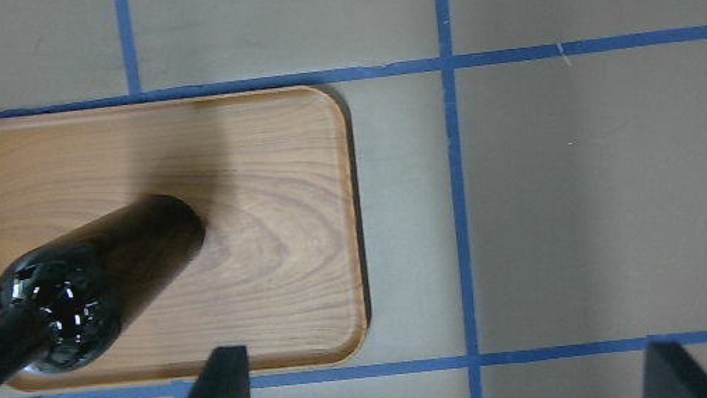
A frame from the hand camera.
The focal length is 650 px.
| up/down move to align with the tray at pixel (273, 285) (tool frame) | 4.2 in down. |
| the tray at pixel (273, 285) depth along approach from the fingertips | 13.5 in. |
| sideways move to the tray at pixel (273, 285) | 4.3 in to the left. |
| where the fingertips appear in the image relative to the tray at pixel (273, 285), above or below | Below. |
